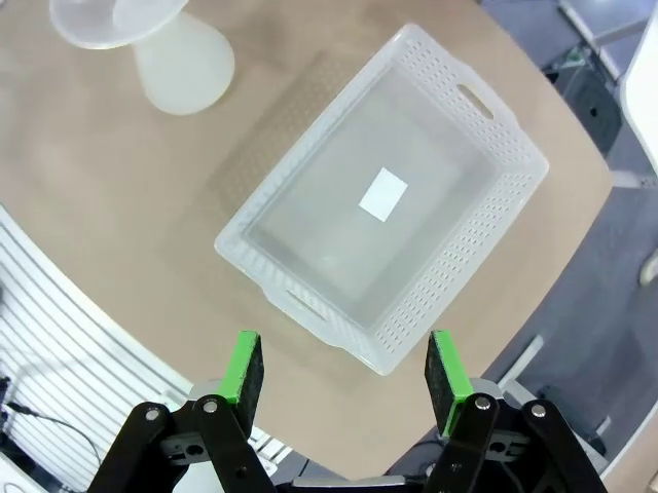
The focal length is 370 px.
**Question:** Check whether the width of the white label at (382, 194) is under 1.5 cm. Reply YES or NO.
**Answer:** NO.

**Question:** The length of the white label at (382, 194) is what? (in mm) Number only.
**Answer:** 53

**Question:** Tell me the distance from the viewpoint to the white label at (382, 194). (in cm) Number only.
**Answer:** 41.5

